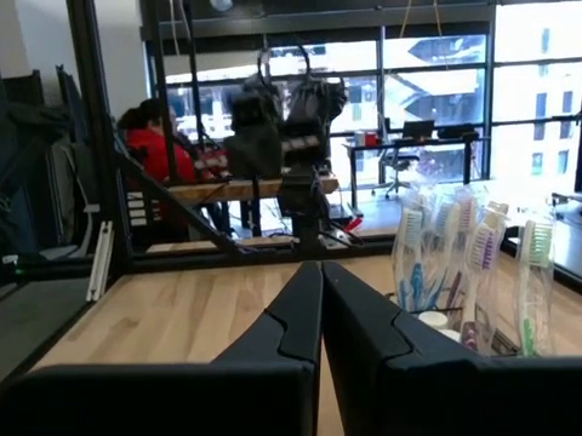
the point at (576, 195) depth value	3.4 metres.
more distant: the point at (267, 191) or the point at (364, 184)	The point at (364, 184).
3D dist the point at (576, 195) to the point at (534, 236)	4.0 metres.
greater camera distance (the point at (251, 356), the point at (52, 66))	The point at (52, 66).
